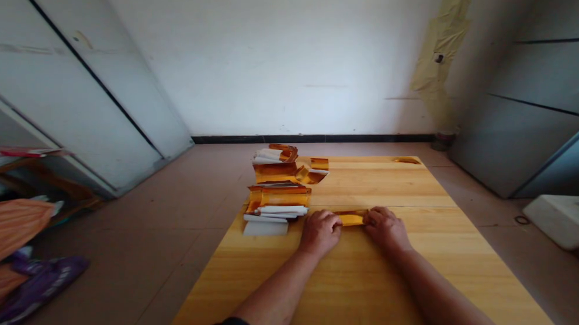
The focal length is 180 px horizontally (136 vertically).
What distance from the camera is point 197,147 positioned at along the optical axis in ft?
7.864

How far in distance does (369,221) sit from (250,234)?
0.939 feet

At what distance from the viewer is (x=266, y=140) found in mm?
1963

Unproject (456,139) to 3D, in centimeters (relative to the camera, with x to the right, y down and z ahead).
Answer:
(141.0, -24.1, 129.4)

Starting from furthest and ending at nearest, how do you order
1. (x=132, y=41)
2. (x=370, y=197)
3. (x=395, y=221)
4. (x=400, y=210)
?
(x=132, y=41) → (x=370, y=197) → (x=400, y=210) → (x=395, y=221)

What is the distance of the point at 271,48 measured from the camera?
128.3 cm

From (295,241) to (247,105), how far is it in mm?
1519

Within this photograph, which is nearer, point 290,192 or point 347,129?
point 290,192

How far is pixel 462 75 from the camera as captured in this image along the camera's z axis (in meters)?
1.013

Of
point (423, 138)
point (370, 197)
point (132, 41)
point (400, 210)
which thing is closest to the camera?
point (400, 210)

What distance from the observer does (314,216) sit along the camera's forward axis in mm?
459

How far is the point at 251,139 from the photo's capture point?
1998 millimetres

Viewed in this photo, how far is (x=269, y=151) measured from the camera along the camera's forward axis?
0.668 m

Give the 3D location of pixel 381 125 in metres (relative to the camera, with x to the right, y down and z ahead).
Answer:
(0.885, -0.470, 1.613)

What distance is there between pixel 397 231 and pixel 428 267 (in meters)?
0.082

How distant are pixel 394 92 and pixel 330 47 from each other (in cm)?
72.0

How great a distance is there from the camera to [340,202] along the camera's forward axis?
21.01 inches

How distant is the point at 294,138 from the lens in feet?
6.381

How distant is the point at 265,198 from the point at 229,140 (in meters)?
1.672

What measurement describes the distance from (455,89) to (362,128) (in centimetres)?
85.8

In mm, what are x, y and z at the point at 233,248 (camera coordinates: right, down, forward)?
(-113, 242, 477)

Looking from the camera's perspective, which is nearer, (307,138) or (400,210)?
(400,210)

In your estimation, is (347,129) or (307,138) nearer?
(347,129)
